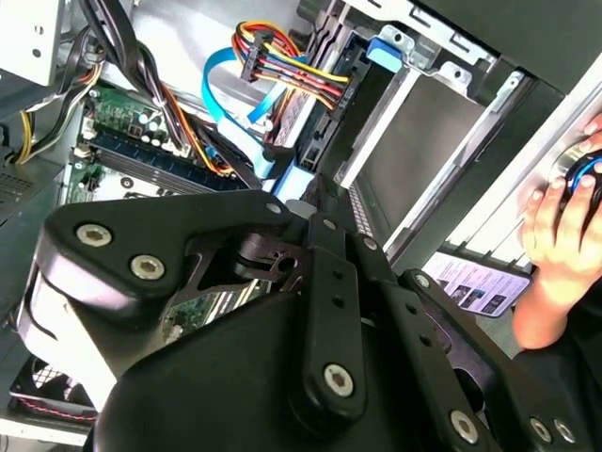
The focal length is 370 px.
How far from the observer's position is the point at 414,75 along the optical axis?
0.183 meters

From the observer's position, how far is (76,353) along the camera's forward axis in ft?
0.234

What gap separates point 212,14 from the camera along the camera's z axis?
29.7 centimetres

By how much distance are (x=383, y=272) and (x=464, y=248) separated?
369 millimetres

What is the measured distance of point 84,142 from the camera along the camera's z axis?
0.312m

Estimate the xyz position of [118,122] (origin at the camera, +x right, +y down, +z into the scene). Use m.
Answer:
(-0.158, -0.087, 0.323)

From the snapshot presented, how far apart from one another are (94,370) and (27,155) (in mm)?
331

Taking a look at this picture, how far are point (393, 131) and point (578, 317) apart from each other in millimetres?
395

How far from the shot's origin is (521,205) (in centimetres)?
41.7

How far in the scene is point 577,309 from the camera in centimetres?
49.4

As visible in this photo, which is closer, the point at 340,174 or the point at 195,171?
the point at 340,174

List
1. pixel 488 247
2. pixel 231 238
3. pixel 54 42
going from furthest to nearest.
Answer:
pixel 488 247
pixel 54 42
pixel 231 238

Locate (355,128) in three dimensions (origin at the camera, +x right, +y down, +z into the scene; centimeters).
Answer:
(2.9, -5.0, 19.8)

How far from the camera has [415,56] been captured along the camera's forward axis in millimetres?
179

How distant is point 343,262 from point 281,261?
0.90 inches

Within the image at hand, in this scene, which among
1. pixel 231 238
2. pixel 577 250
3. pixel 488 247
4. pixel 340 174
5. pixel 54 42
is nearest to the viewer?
pixel 231 238

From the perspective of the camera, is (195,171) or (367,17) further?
(195,171)

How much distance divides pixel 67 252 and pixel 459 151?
182mm

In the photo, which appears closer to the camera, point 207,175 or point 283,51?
point 283,51

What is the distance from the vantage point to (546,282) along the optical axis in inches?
17.73

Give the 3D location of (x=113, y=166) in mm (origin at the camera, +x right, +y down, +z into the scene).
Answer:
(-168, -51, 333)

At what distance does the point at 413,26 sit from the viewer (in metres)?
0.158
